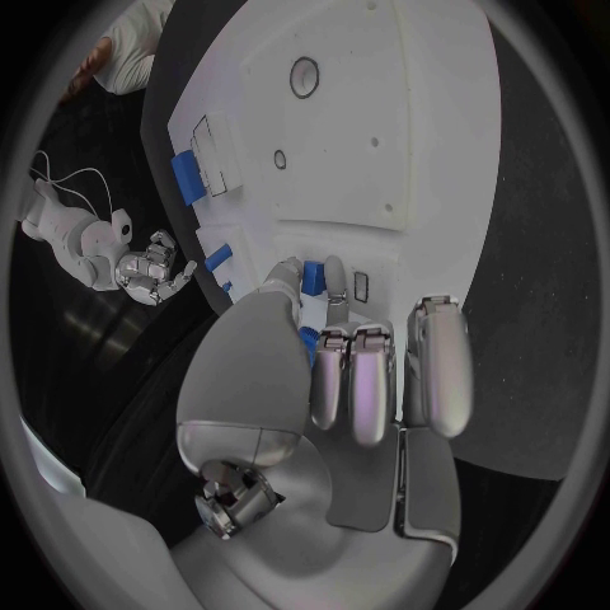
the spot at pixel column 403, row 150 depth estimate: 2.6 inches
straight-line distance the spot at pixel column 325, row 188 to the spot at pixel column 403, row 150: 2.1 inches
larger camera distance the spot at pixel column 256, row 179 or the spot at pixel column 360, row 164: The spot at pixel column 256, row 179
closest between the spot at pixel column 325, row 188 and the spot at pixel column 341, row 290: The spot at pixel column 325, row 188
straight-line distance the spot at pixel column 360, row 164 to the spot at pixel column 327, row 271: 2.6 inches
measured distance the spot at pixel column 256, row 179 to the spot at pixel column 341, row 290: 4.5 inches
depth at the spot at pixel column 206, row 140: 5.2 inches
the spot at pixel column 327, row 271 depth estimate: 5.2 inches
